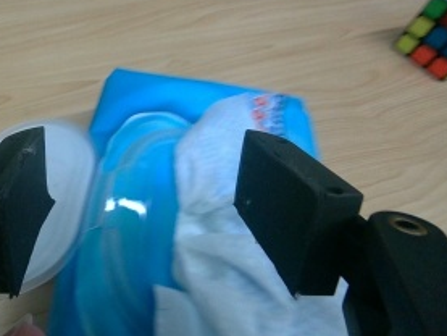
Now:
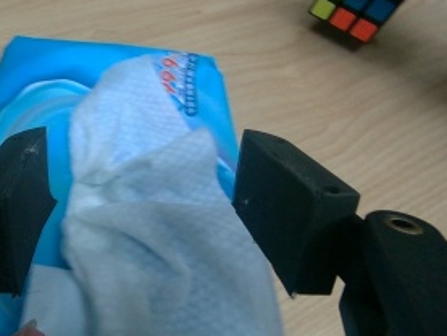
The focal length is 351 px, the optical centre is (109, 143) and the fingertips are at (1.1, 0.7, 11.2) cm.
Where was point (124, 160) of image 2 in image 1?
[223, 193]
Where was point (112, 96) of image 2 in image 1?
[211, 132]
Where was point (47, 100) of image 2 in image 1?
[154, 132]
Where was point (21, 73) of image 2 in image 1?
[124, 104]
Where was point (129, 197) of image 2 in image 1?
[230, 229]
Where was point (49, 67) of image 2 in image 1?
[149, 99]
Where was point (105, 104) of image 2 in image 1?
[206, 139]
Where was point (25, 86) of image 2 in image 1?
[128, 116]
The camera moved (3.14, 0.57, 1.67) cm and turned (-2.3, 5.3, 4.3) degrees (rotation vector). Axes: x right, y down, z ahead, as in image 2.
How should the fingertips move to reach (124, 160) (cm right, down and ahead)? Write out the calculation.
In image 1: (223, 193)
Lens distortion: small
Without the rotation = (223, 193) rotated by (2.3, -5.3, -4.3) degrees = (190, 170)
Disparity in x = 190 - 124 = 66 px
Pixels from centre = 190 - 109 = 81 px
Depth = (focal length × move right - pixels from centre × move ahead) / disparity = (351 × 3.14 - 81 × 1.67) / 66 = (1102.14 - 135.27) / 66 = 966.87 / 66 = 14.6 cm
Right of the camera = (x - centre x) × depth / focal length = (124 - 109) × 14.6 / 351 = 0.6 cm
Down from the camera = (y - centre y) × depth / focal length = (160 - 143) × 14.6 / 351 = 0.7 cm
From the fingertips = (right, down, depth) - fingertips = (0.6, 0.7, 14.6) - (1.1, 0.7, 11.2) = (-0.5, 0.0, 3.4) cm
Between the fingers? no
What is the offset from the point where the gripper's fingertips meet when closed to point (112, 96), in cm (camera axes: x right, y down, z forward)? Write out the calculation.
In image 1: (211, 132)
Lens distortion: small
Without the rotation = (211, 132) rotated by (2.3, -5.3, -4.3) degrees = (175, 112)
Disparity in x = 175 - 112 = 63 px
Pixels from centre = 175 - 109 = 66 px
Depth = (focal length × move right - pixels from centre × move ahead) / disparity = (351 × 3.14 - 66 × 1.67) / 63 = (1102.14 - 110.22) / 63 = 991.92 / 63 = 15.7 cm
Right of the camera = (x - centre x) × depth / focal length = (112 - 109) × 15.7 / 351 = 0.1 cm
Down from the camera = (y - centre y) × depth / focal length = (96 - 143) × 15.7 / 351 = -2.1 cm
From the fingertips = (right, down, depth) - fingertips = (0.1, -2.1, 15.7) - (1.1, 0.7, 11.2) = (-1.0, -2.8, 4.5) cm
Between the fingers? no
